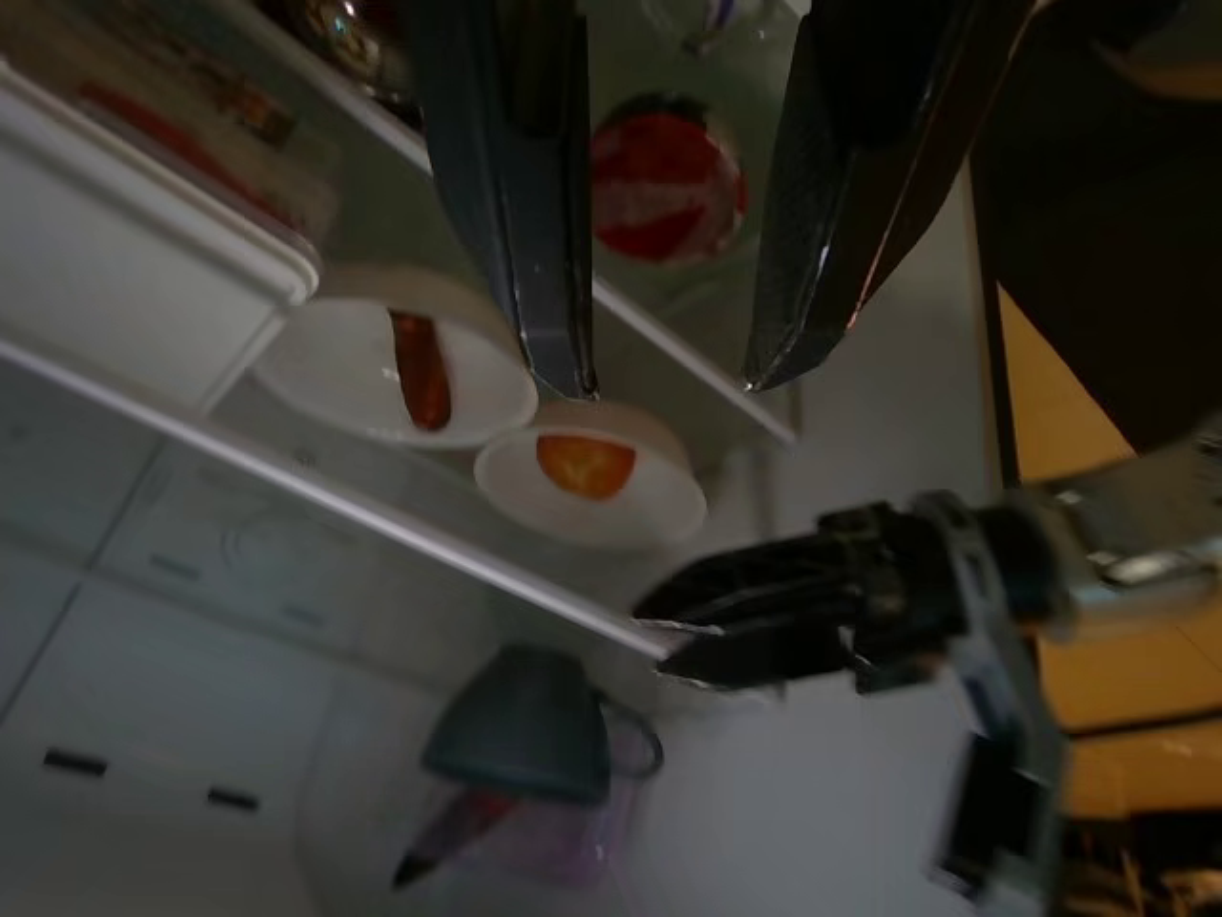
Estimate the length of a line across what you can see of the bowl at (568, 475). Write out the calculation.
Physical size ≈ 16.3 cm
Opposite edges: (476, 475), (692, 475)
Size in pixels = 692 - 476 = 216 px
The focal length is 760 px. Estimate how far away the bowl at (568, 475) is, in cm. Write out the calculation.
Distance from the camera = focal length · physical size / size in pixels = 760 · 16.3 / 216 = 57.4 cm
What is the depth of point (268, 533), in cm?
58.0
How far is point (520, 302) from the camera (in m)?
0.082
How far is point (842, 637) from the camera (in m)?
0.281
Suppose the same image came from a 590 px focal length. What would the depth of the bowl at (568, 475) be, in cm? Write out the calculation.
Distance from the camera = focal length · physical size / size in pixels = 590 · 16.3 / 216 = 44.5 cm
